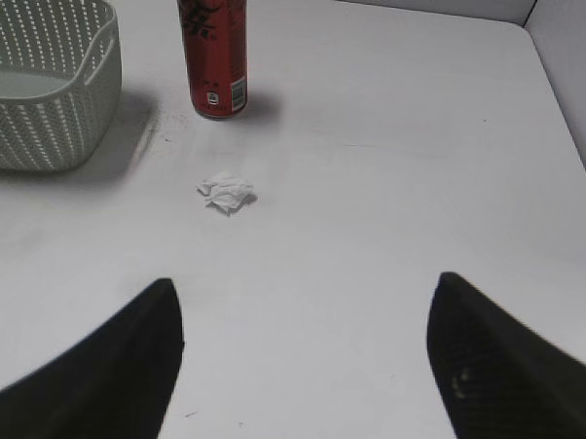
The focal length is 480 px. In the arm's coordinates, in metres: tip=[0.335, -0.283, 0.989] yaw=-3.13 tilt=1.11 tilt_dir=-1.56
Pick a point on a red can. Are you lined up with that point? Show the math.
Red can: pixel (212, 58)
Spot straight below the gripper: below the picture
Gap right in the picture: about -0.076 m
Gap up in the picture: about 0.310 m
Picture right, in the arm's axes = (cos(yaw), sin(yaw)) = (cos(-3.13), sin(-3.13)) = (-1.000, -0.012)
Picture up, in the arm's axes = (-sin(yaw), cos(yaw)) = (0.012, -1.000)
Move = gap right * picture right + gap up * picture up = -0.076 * (-1.000, -0.012) + 0.310 * (0.012, -1.000) = (0.080, -0.309) m
Target = tip + move = (0.335, -0.283) + (0.080, -0.309) = (0.415, -0.592) m
Distance to move = sqrt(0.080^2 + (-0.309)^2) = 0.319 m
Lined up (within 0.02 m)? 0.319 >= 0.02, so no
